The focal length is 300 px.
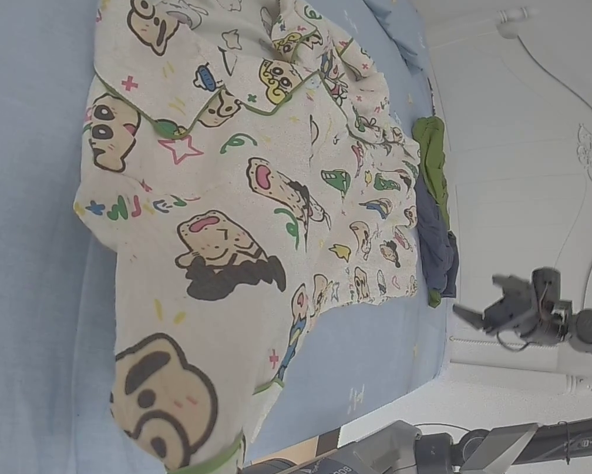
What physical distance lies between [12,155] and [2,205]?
0.025m

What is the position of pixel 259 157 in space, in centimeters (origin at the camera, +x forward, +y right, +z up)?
(18.3, -2.0, 4.7)

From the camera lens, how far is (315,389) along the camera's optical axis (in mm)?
282

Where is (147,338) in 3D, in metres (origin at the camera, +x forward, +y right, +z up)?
(0.070, -0.038, -0.026)

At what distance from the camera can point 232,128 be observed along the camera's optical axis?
0.672 feet

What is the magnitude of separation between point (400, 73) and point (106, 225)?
90.9cm

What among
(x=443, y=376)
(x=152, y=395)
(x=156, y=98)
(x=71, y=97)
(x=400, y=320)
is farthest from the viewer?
(x=443, y=376)

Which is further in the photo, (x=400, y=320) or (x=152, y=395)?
(x=400, y=320)

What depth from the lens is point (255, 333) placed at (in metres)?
0.085

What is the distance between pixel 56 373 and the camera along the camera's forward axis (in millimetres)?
100

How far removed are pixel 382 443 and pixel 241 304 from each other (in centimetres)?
50.7

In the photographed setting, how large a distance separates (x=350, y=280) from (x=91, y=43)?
1.031 ft

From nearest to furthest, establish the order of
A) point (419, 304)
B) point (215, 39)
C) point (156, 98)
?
point (156, 98)
point (215, 39)
point (419, 304)

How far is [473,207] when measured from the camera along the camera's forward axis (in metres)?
1.075

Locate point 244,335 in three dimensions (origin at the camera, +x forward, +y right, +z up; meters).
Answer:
(0.082, -0.014, -0.027)

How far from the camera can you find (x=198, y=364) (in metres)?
0.069

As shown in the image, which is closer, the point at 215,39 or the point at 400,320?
the point at 215,39

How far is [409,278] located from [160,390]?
1.745 feet

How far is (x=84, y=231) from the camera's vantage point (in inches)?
4.96

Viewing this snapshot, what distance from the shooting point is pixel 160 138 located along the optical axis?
0.173m

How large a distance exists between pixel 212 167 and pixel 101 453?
0.171m

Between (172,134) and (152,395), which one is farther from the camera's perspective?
(172,134)

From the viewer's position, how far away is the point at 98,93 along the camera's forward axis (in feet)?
0.462
